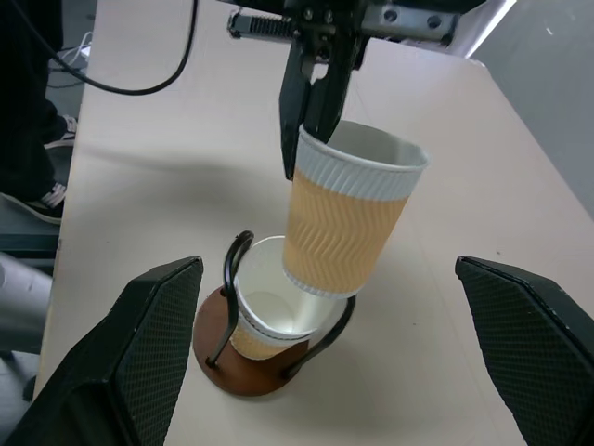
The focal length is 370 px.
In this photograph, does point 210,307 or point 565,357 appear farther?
point 210,307

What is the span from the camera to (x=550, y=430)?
0.222 ft

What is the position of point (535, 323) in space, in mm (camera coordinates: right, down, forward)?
(48, 20, 72)

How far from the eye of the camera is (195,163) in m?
0.416

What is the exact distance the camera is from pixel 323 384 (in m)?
0.325

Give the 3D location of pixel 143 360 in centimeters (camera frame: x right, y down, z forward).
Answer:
(-2.7, 2.5, 6.6)

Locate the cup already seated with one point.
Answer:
[270,314]

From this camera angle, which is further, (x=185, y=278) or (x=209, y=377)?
(x=209, y=377)

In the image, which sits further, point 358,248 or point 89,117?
point 89,117

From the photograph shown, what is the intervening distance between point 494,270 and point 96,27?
576 millimetres

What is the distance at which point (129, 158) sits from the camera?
1.299ft

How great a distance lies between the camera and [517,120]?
74.4 cm

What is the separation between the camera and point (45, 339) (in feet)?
0.933

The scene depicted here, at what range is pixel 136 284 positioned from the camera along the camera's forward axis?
78mm

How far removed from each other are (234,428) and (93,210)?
23.7cm

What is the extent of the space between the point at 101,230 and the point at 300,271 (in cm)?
22.7

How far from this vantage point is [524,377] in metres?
0.074

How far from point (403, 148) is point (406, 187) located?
3.1cm
